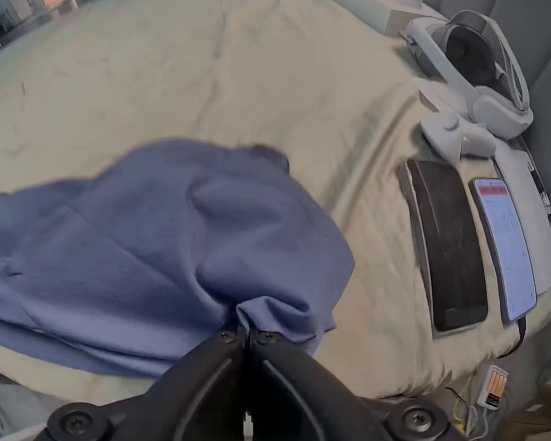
Find the depth of point column 427, row 312. In millimetres, please. No need to be exact. -> 159 millimeters, roughly.
Please determine how far apart point column 168, row 301 and point column 427, row 312 are. In millimetres, please. No need to be exact. -> Just about 182 millimeters.
So how far away from us is point column 149, row 372 in this picture? In millimetres, please. No need to be exact. -> 118 millimeters, roughly.
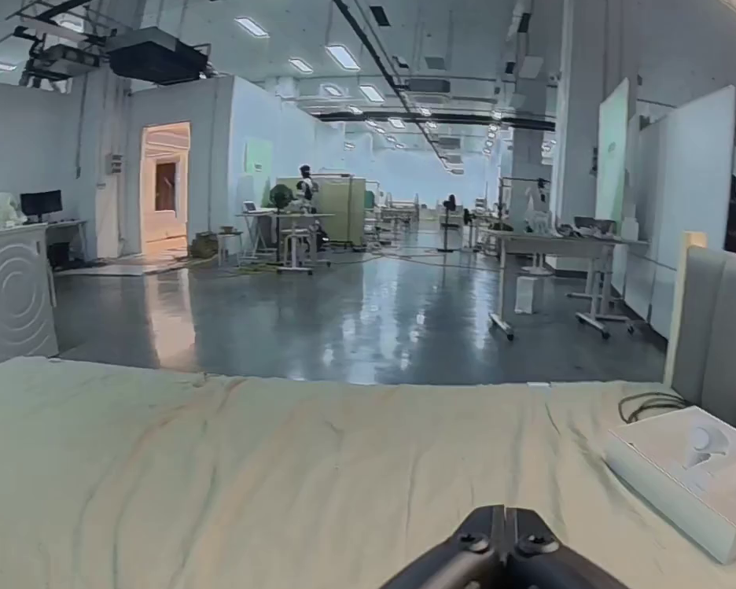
Find the depth of point column 583, row 153. In millimetres, please. No need to be exact. -> 5180 millimeters, roughly.
Please determine how far apart point column 583, row 153 and point column 568, row 2 are. In millimetres, please. No need to be exact. -> Just about 2245 millimeters.
So how far away from us is point column 568, row 2 in this picture? In millimetres, please. No need to be exact. -> 4915 millimeters, roughly.
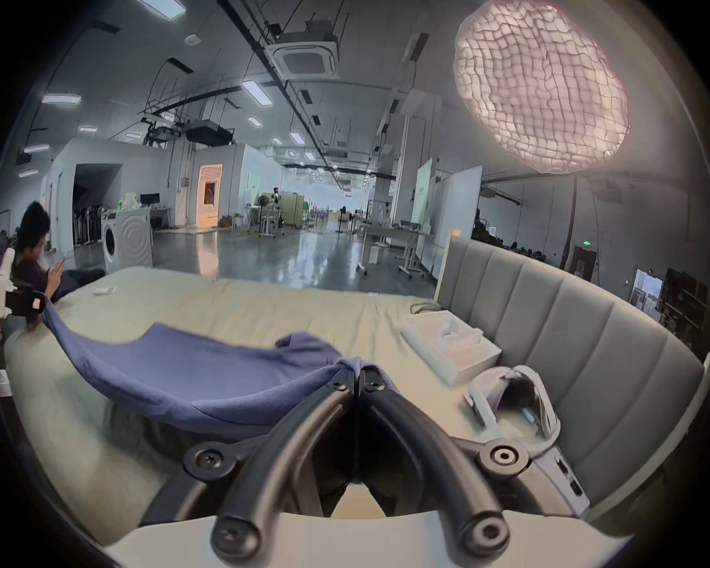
Find the depth of point column 438, row 220. In millimetres, please. No need to be exact. -> 3480 millimeters, roughly.
Please determine how far apart point column 213, row 186 and point column 438, row 220 are. In millimetres, please. No need to be exact. -> Just about 7186 millimeters.
So how far away from us is point column 303, row 311 in this picture? In millimetres, please. No need to be exact. -> 766 millimeters, roughly.
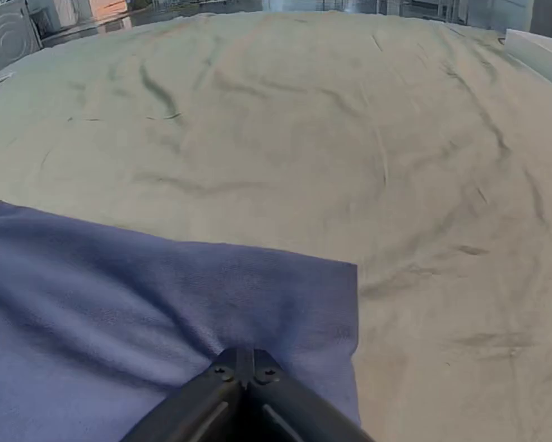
Find the depth of point column 482, row 188. In millimetres, please. No need to be exact. -> 221 millimeters, roughly.
Please determine how far apart point column 140, row 343 and point column 482, row 188 are. In millimetres, please. No need to be exact. -> Just about 254 millimeters.
So how far away from us is point column 465, row 130 in this picture? In millimetres, please. No need to be exact. -> 286 millimeters, roughly.
